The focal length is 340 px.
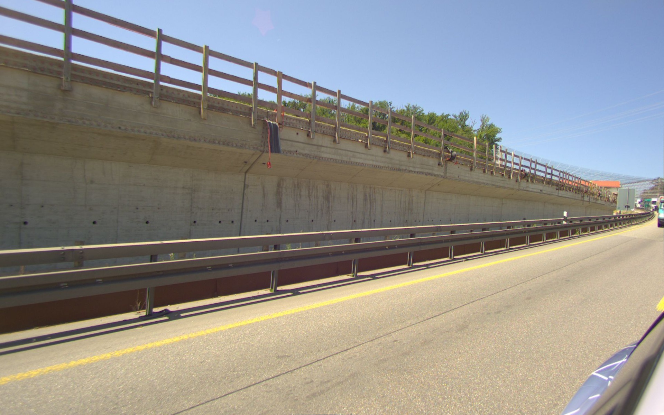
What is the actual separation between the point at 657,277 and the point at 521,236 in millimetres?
7540

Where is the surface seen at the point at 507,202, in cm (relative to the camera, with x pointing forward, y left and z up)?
(2436, -1280, 4)

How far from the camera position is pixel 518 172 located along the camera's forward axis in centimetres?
2297

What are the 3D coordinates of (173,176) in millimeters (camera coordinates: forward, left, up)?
(9185, 4128, 698)

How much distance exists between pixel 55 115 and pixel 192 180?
3.37 metres

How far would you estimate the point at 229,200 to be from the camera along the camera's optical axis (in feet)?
33.7

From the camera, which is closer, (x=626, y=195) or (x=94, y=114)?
(x=94, y=114)

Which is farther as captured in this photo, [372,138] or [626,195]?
[626,195]

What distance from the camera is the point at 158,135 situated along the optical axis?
797cm

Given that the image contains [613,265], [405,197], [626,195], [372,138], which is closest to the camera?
[613,265]

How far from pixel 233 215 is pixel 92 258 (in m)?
6.21

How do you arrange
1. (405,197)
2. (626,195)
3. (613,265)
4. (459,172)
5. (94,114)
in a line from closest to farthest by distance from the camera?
(94,114) → (613,265) → (405,197) → (459,172) → (626,195)

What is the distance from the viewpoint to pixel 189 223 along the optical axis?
9.51 meters

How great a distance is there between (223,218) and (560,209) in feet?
116

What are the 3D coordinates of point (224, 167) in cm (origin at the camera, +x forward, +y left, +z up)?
(994, 299, 100)

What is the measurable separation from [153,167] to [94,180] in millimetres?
1317

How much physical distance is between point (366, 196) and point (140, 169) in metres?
8.51

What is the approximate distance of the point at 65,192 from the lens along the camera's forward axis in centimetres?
768

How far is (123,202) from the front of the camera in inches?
332

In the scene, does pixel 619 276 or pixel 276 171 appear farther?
pixel 276 171

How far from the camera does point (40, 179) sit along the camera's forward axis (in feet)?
24.3

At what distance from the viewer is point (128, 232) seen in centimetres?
853

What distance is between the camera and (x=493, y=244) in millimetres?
13034
